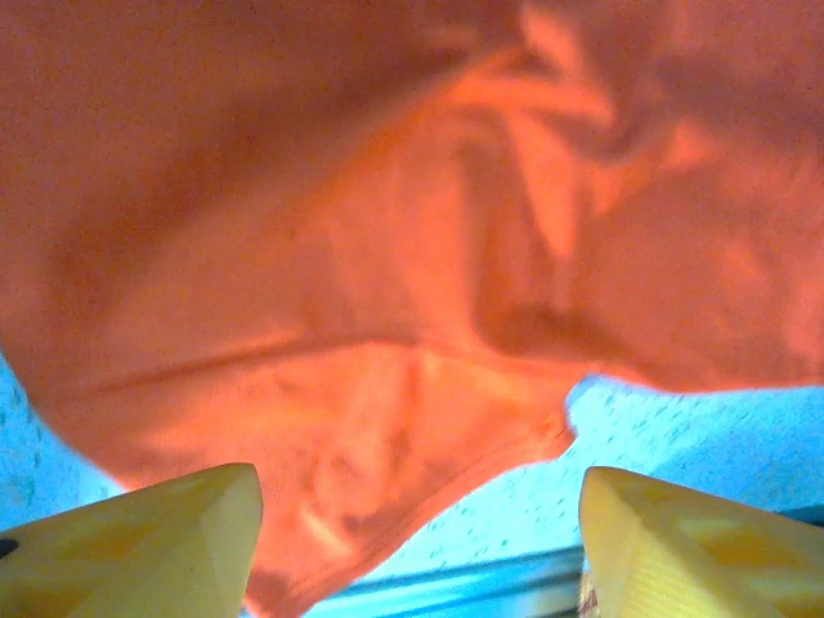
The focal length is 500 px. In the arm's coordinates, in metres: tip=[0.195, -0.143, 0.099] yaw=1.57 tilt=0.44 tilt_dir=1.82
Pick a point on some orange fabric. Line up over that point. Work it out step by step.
Orange fabric: at (327, 243)
Going straight down, the gripper lands at: (310, 324)
Error right in the picture ~ 0.007 m
Error up in the picture ~ 0.027 m
Picture right, in the arm's axes = (cos(yaw), sin(yaw)) = (cos(1.57), sin(1.57)) = (0.001, 1.000)
Picture up, in the arm's axes = (-sin(yaw), cos(yaw)) = (-1.000, 0.001)
Move = error right * picture right + error up * picture up = 0.007 * (0.001, 1.000) + 0.027 * (-1.000, 0.001) = (-0.027, 0.007) m
Goal = tip + move = (0.195, -0.143) + (-0.027, 0.007) = (0.168, -0.136) m
Length of the move = sqrt((-0.027)**2 + 0.007**2) = 0.028 m
Lined up before moving (within 0.02 m)? 0.028 >= 0.02, so no
